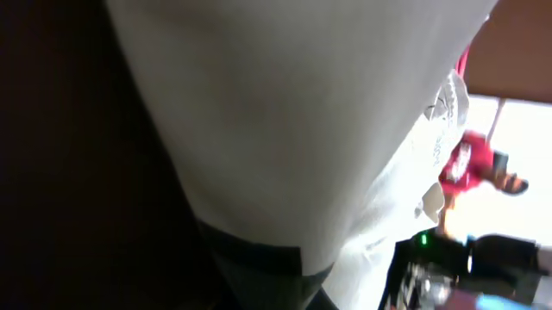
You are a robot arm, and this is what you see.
1. How big is the depth gap between the surface at x=486, y=202 and the surface at x=536, y=294?
[A] 4.0 feet [B] 18.4 feet [C] 6.7 feet [D] 11.1 feet
[C] 6.7 feet
2. How big is the depth gap between the surface at x=531, y=217 and the surface at x=509, y=251?
[A] 1.2 feet [B] 3.7 feet [C] 2.1 feet [D] 6.3 feet
[D] 6.3 feet
3. How big is the depth gap between the surface at x=506, y=114 and the surface at x=516, y=281?
[A] 11.3 feet [B] 6.2 feet
[B] 6.2 feet
4. I'd like to know the distance between the surface at x=511, y=214 and the surface at x=486, y=202.
[A] 0.4 feet [B] 0.7 feet
[B] 0.7 feet
